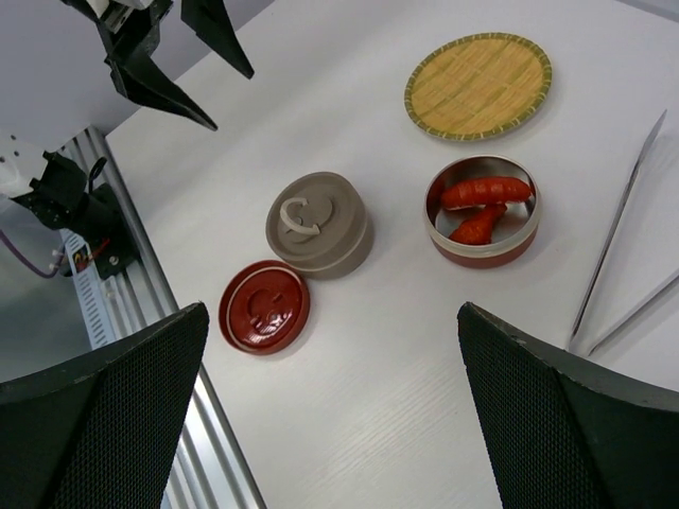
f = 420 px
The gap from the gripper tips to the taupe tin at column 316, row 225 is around 12.3 in.
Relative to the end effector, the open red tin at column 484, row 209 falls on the right.
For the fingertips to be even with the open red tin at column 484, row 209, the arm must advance 9.5 in.
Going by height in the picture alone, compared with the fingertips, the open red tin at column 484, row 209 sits higher.
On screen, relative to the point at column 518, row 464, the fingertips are higher.
